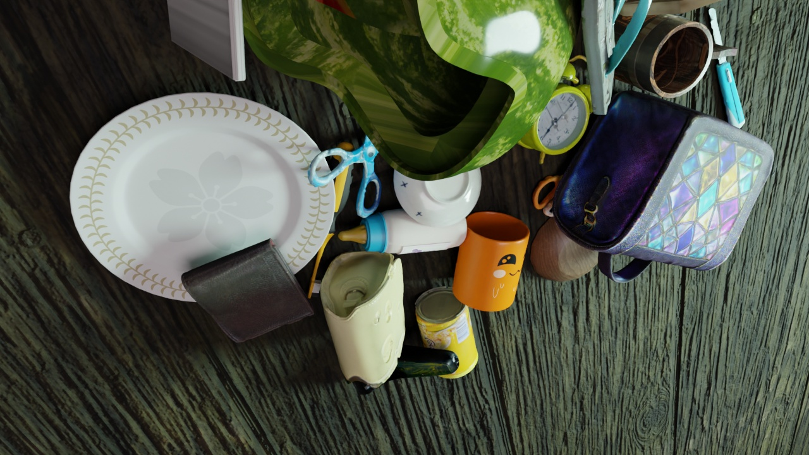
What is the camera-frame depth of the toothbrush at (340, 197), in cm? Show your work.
Edge pixels: (341, 142), (311, 297)
Physical size across the view ~ 17.2 cm
Size in pixels = sqrt((341 - 311)**2 + (297 - 142)**2) = 158 px
Focal length ~ 580 px
Depth = focal length * physical size / size in pixels = 580 * 17.2 / 158 = 63.1 cm
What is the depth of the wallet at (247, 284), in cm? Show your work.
Edge pixels: (204, 310), (294, 275)
Physical size across the view ~ 10.3 cm
Size in pixels = sqrt((294 - 204)**2 + (310 - 275)**2) = 97 px
Depth = focal length * physical size / size in pixels = 580 * 10.3 / 97 = 61.6 cm
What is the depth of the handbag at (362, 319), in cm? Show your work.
Edge pixels: (365, 251), (371, 387)
Physical size across the view ~ 15.4 cm
Size in pixels = sqrt((371 - 365)**2 + (387 - 251)**2) = 136 px
Depth = focal length * physical size / size in pixels = 580 * 15.4 / 136 = 65.7 cm
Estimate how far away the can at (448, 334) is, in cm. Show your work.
Edge pixels: (437, 287), (456, 378)
Physical size across the view ~ 11.9 cm
Size in pixels = sqrt((456 - 437)**2 + (378 - 287)**2) = 93 px
Depth = focal length * physical size / size in pixels = 580 * 11.9 / 93 = 74.2 cm
